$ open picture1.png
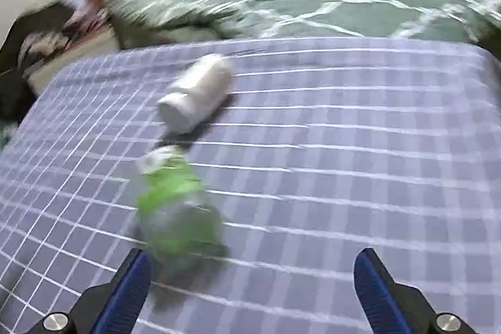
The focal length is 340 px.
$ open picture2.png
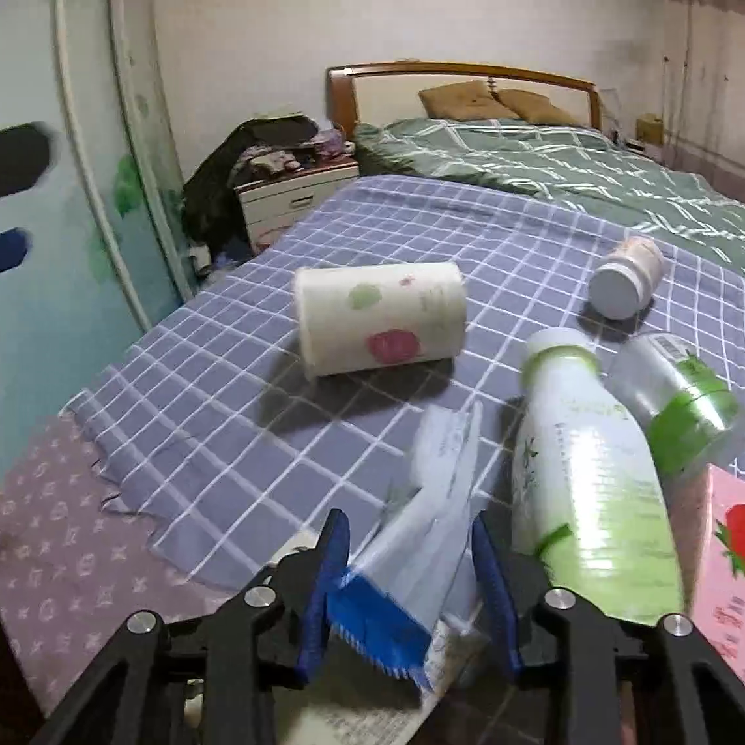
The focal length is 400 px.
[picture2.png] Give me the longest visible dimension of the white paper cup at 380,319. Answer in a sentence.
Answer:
Measured end to end, the white paper cup at 380,319 is approximately 8.5 centimetres.
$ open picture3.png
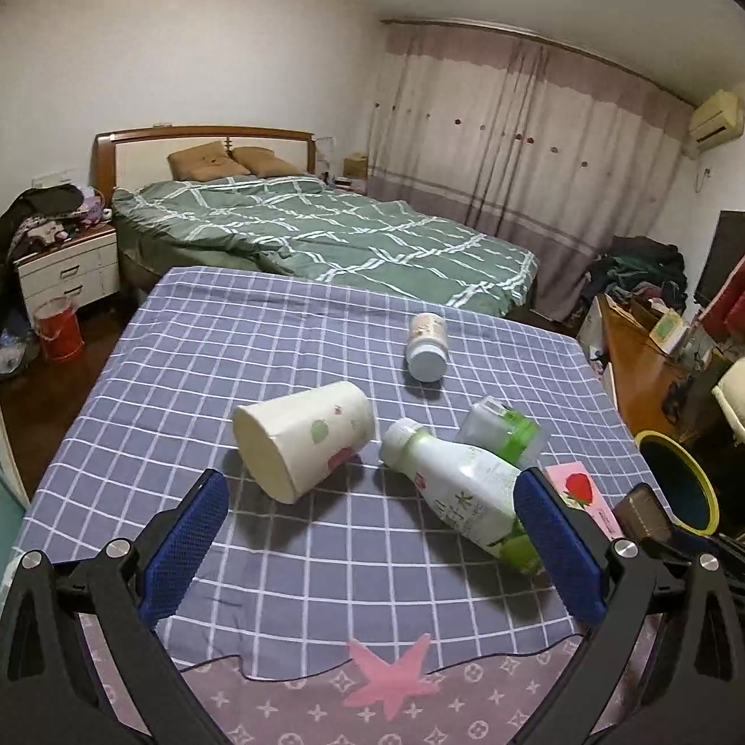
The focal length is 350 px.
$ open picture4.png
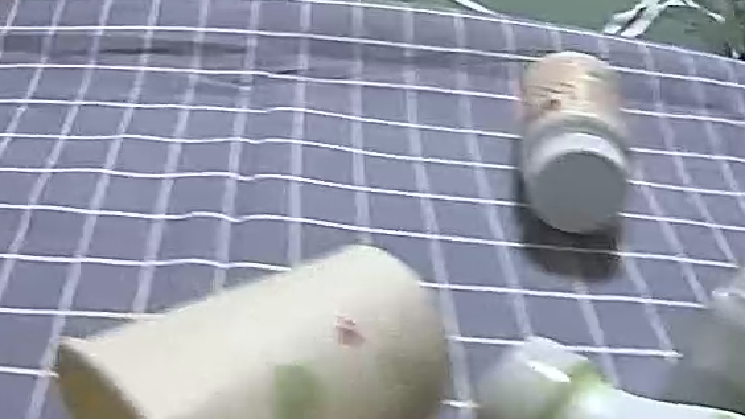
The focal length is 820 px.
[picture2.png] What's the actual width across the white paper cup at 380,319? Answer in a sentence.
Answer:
The white paper cup at 380,319 measures 5.4 centimetres across.
